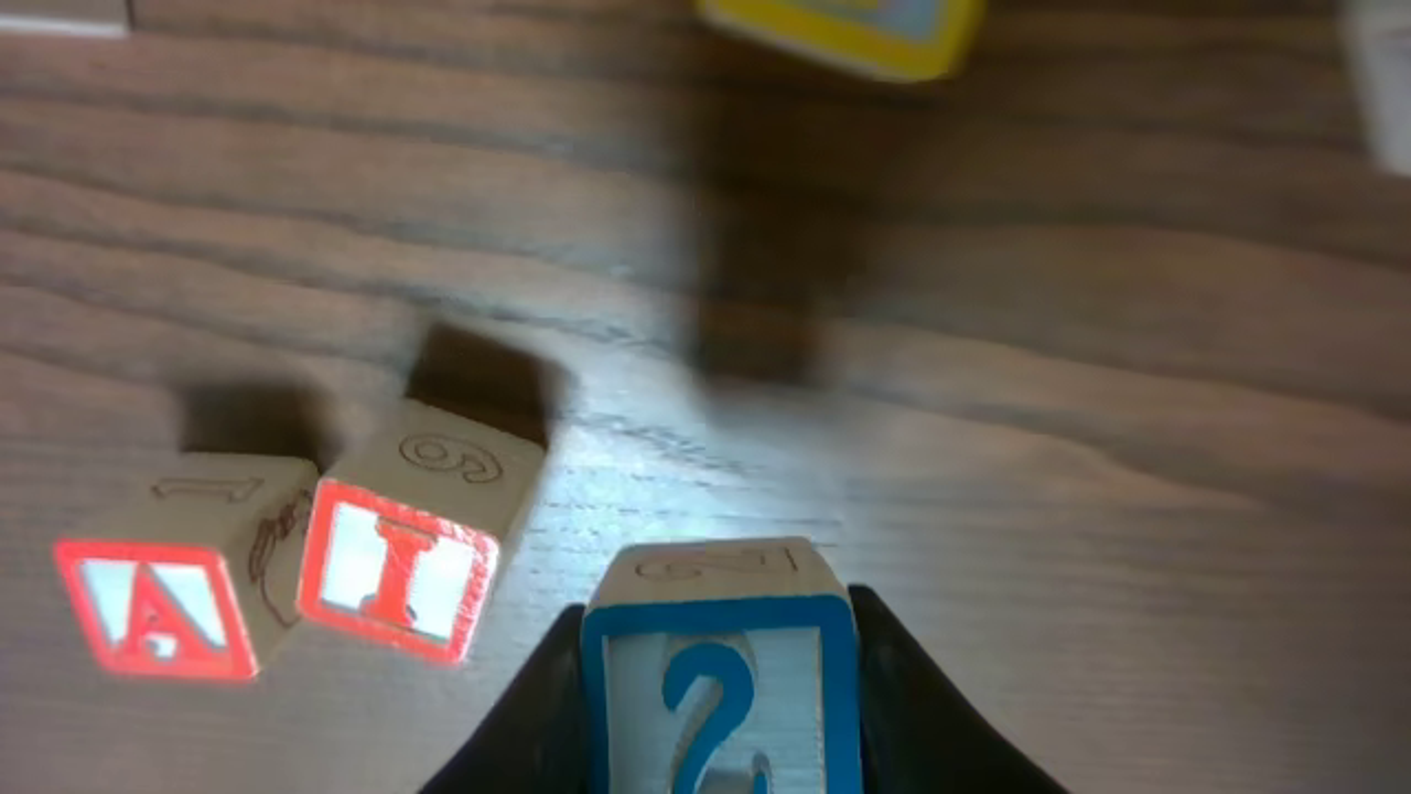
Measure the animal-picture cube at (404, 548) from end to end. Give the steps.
Physical span ≈ 4.1 cm
Edge pixels: (372, 639), (453, 415)
Span in the image = √((453 - 372)² + (639 - 415)²) = 238 px
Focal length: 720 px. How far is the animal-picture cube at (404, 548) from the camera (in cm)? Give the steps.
Depth = focal length · physical span / span in the image = 720 · 4.1 / 238 = 12.4 cm
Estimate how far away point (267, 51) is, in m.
0.112
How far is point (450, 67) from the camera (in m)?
0.112
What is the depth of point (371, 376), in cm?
13.5
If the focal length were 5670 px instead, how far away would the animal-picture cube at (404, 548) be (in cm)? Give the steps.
Depth = focal length · physical span / span in the image = 5670 · 4.1 / 238 = 97.7 cm
